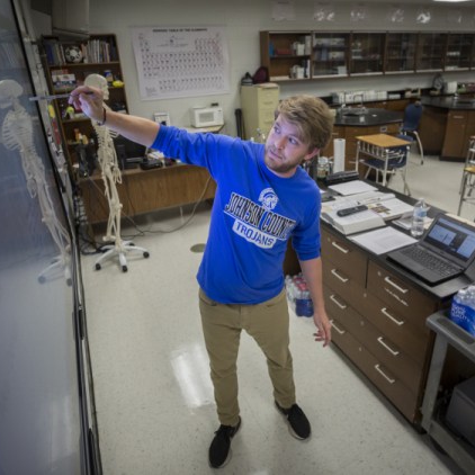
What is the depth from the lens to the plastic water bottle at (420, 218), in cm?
212.9
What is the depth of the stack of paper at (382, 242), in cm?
207.0
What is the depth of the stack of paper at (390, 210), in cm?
239.5
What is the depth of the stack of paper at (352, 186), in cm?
277.3
